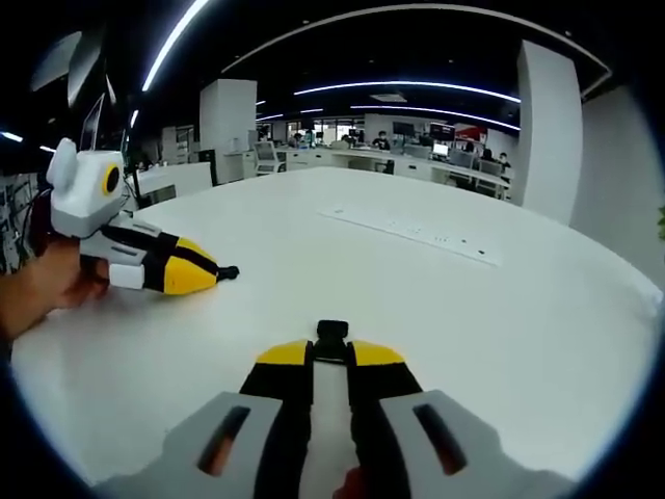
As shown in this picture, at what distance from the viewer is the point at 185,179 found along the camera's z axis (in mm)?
1579

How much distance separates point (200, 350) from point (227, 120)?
492.0 cm

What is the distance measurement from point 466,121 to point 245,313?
6.035 metres

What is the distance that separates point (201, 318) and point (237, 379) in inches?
2.56

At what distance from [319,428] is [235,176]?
4627 millimetres

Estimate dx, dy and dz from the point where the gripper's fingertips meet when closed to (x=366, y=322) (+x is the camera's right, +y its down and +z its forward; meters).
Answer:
(0.013, -0.001, 0.023)

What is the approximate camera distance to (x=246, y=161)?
3467mm

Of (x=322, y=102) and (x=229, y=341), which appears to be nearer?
(x=229, y=341)

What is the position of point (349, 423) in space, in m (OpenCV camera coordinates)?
(0.009, 0.089, 0.084)

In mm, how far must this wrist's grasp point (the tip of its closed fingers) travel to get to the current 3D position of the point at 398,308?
55

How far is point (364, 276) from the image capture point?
0.203 metres

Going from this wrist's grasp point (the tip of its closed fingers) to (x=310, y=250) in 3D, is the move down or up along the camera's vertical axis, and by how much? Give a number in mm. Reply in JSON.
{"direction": "up", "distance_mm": 54}

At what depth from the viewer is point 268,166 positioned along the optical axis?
303.8 cm

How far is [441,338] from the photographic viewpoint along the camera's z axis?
13.2 cm

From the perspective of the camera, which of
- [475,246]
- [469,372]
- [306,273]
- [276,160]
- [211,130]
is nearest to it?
[469,372]

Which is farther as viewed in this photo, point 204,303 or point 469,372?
point 204,303

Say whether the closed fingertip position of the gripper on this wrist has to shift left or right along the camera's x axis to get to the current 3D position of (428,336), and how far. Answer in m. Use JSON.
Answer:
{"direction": "right", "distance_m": 0.057}

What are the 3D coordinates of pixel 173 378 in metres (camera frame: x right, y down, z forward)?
(-0.104, 0.085, 0.093)

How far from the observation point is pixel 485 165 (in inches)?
115.01

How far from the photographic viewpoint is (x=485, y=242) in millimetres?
273

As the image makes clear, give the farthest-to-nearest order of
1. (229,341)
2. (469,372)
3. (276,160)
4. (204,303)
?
(276,160)
(204,303)
(229,341)
(469,372)

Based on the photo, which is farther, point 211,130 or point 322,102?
point 322,102

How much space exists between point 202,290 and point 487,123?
6.025 metres

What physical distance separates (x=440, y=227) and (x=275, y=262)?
25.7 centimetres

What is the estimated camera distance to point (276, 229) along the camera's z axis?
11.74 inches

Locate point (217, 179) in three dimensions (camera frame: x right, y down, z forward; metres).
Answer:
(-2.443, -1.475, 4.006)

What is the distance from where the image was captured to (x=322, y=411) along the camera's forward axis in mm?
91
